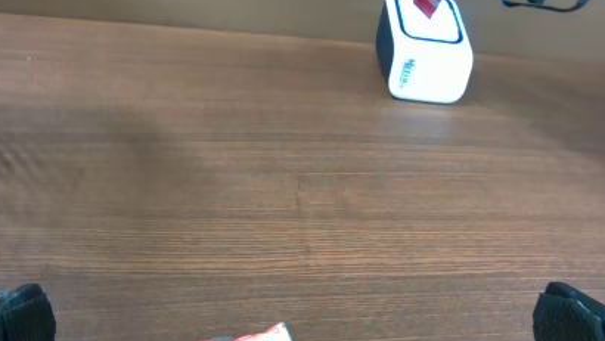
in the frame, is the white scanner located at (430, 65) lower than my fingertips no
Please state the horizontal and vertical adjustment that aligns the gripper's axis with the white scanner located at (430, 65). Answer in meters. 0.137 right, 0.080 down
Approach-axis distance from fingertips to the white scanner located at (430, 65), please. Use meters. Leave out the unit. 0.418
